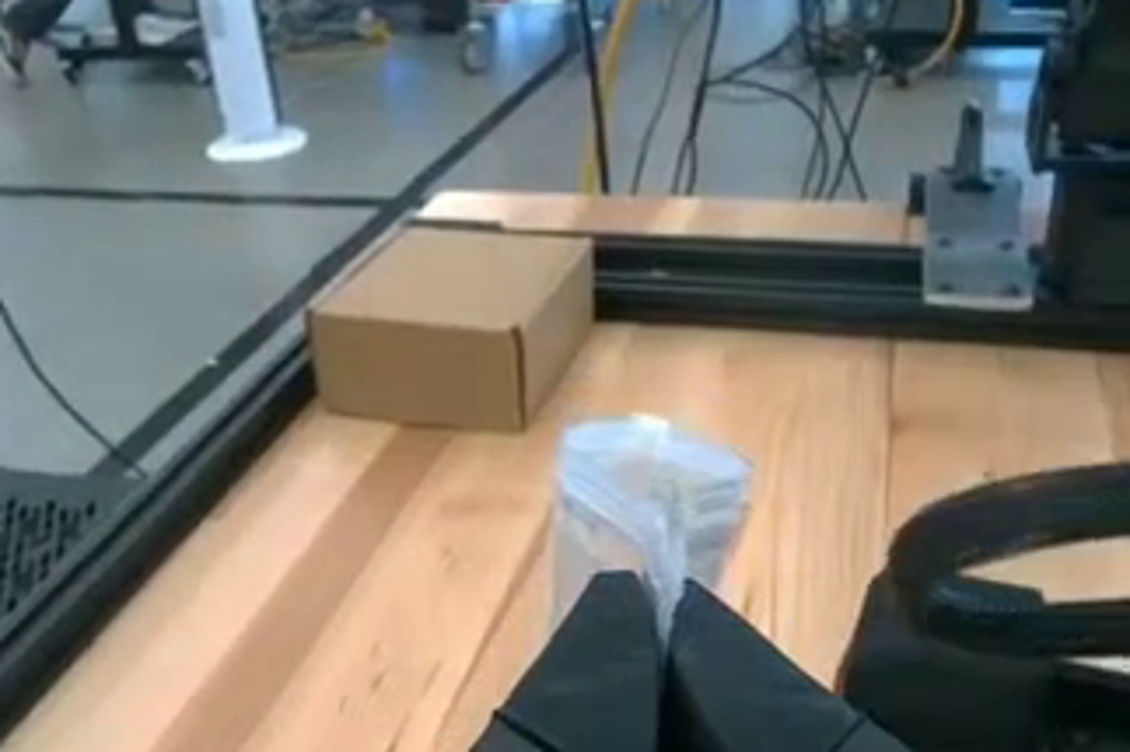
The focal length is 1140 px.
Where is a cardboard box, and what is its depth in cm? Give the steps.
Pixel: (453, 323)
Endpoints: (309, 316), (581, 338)
Size in the image = sqrt((581 - 309)^2 + (338 - 316)^2) = 273 px
Physical size: about 12.8 cm
Distance = focal length * physical size / size in the image = 1140 * 12.8 / 273 = 53.5 cm
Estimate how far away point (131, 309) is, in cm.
245.9
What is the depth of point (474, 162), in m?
3.069
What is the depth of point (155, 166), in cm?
329.5
